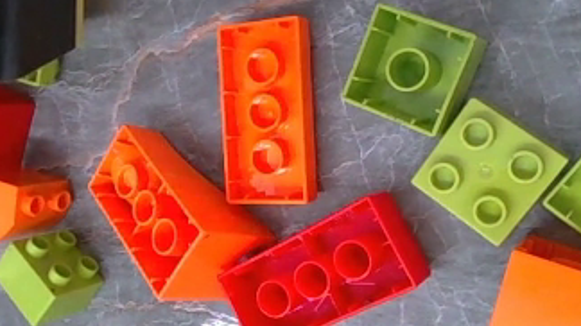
**Packing a shelf left to right in the order shown in the photo, does the orange lego near (169,208) go in after or before the red lego near (321,273)?**
before

**Suppose a haze effect is added that grows stronger toward the top of the picture; which of the orange lego near (169,208) or the red lego near (321,273) looks hazier?**
the orange lego

**If you faced the camera, which of your ears, right or left, would be nearer to the orange lego near (169,208)?**
right

